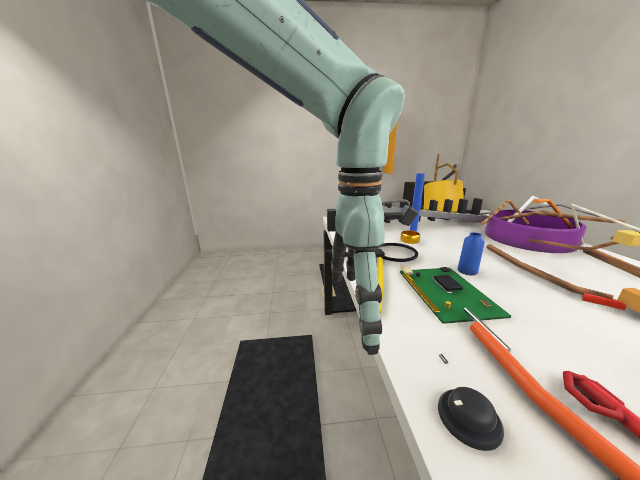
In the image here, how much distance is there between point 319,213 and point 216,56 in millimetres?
1942

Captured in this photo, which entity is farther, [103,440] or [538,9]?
[538,9]

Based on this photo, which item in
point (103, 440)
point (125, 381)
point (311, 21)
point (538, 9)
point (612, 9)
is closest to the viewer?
point (311, 21)

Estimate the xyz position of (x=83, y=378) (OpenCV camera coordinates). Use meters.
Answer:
(-1.400, 0.820, 1.454)

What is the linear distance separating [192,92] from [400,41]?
223.1 centimetres

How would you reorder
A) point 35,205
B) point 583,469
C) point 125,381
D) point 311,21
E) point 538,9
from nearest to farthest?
point 311,21, point 583,469, point 35,205, point 125,381, point 538,9

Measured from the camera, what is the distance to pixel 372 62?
8.560 feet

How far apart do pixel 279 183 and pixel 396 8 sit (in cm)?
212.6

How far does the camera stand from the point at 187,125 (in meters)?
2.65

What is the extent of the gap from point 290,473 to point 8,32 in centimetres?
236.1

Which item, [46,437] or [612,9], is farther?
[612,9]

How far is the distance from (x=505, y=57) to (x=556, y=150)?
1143mm

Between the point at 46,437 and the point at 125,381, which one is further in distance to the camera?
the point at 125,381

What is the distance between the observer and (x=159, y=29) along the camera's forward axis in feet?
7.68

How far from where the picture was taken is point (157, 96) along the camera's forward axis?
7.915 feet

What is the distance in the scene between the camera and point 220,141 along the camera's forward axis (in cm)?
273.5

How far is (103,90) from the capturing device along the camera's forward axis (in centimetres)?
172.2

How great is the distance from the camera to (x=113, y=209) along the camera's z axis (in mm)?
1759

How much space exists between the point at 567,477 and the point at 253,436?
115.9cm

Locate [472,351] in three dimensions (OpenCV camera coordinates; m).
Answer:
(0.391, 0.286, 0.630)

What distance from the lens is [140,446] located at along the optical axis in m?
1.12

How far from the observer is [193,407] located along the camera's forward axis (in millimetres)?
1290

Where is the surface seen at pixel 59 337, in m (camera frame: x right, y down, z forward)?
(-1.404, 0.525, 1.323)
